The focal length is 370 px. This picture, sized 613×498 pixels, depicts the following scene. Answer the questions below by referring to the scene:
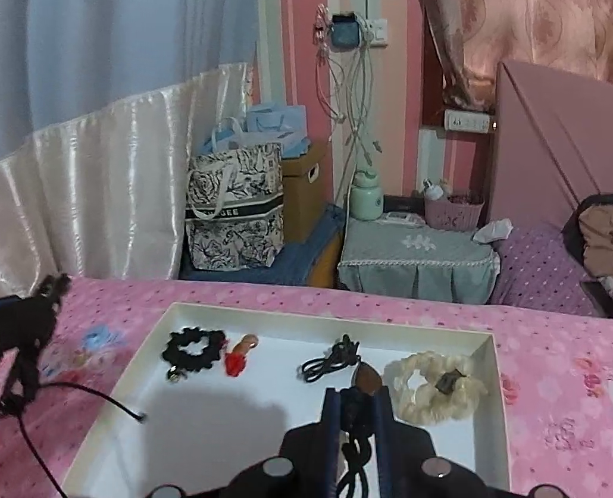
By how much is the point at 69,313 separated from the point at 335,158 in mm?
996

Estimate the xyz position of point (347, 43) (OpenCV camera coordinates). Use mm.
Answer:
(105, -643, 1008)

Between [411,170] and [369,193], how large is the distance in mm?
169

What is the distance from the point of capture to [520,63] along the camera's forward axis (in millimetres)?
857

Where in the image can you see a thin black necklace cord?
[354, 482]

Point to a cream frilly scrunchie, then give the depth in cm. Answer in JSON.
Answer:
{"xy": [434, 387], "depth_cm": 27.8}

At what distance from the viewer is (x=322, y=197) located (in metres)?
1.262

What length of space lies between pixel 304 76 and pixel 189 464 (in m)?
1.146

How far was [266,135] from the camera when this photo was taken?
1118mm

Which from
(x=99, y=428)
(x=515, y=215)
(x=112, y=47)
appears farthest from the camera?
(x=515, y=215)

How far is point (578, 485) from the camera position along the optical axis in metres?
0.176

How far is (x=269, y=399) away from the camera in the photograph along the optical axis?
301 mm

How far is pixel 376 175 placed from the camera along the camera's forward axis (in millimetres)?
1191

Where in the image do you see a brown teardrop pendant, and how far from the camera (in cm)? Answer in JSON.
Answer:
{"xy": [333, 366], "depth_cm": 31.6}

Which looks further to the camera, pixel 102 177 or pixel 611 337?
pixel 102 177

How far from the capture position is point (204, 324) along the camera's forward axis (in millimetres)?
378

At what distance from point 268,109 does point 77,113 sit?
0.716 meters

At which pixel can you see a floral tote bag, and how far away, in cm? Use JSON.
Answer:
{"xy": [235, 215], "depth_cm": 91.4}

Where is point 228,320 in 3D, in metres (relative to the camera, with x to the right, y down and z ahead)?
(-0.081, 0.071, 0.368)

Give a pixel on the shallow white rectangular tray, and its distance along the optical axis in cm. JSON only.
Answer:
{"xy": [497, 387], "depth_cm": 24.7}

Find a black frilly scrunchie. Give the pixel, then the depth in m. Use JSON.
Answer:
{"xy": [193, 348], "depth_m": 0.359}

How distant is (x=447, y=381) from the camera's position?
0.275 m
